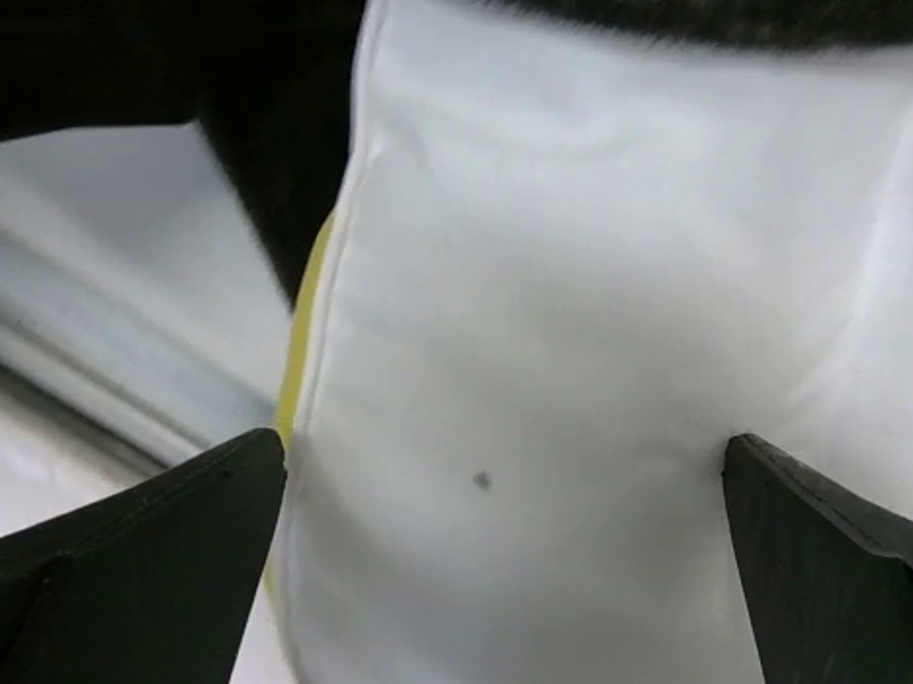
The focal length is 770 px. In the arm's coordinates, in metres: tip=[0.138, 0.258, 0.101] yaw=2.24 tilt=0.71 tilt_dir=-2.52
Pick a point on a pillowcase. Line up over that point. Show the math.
Pillowcase: pixel (610, 260)
Where the gripper would land: (499, 443)
Offset right in the picture ~ 0.023 m
Offset up in the picture ~ 0.037 m
Picture right, in the arm's axes = (cos(yaw), sin(yaw)) = (cos(2.24), sin(2.24)) = (-0.620, 0.784)
Picture up, in the arm's axes = (-sin(yaw), cos(yaw)) = (-0.784, -0.620)
Move = offset right * picture right + offset up * picture up = 0.023 * (-0.620, 0.784) + 0.037 * (-0.784, -0.620) = (-0.043, -0.005) m
Target = tip + move = (0.138, 0.258) + (-0.043, -0.005) = (0.095, 0.253) m
Distance to move = sqrt((-0.043)**2 + (-0.005)**2) = 0.043 m
Lined up before moving (within 0.02 m)? 0.043 >= 0.02, so no
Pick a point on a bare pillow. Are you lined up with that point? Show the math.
Bare pillow: pixel (571, 378)
Where the gripper would land: (499, 443)
Offset right in the picture ~ 0.015 m
Offset up in the picture ~ 0.014 m
Picture right, in the arm's axes = (cos(yaw), sin(yaw)) = (cos(2.24), sin(2.24)) = (-0.620, 0.784)
Picture up, in the arm's axes = (-sin(yaw), cos(yaw)) = (-0.784, -0.620)
Move = offset right * picture right + offset up * picture up = 0.015 * (-0.620, 0.784) + 0.014 * (-0.784, -0.620) = (-0.020, 0.003) m
Target = tip + move = (0.138, 0.258) + (-0.020, 0.003) = (0.118, 0.261) m
Distance to move = sqrt((-0.020)**2 + 0.003**2) = 0.02022 m
Lined up (within 0.02 m)? 0.02022 >= 0.02, so no
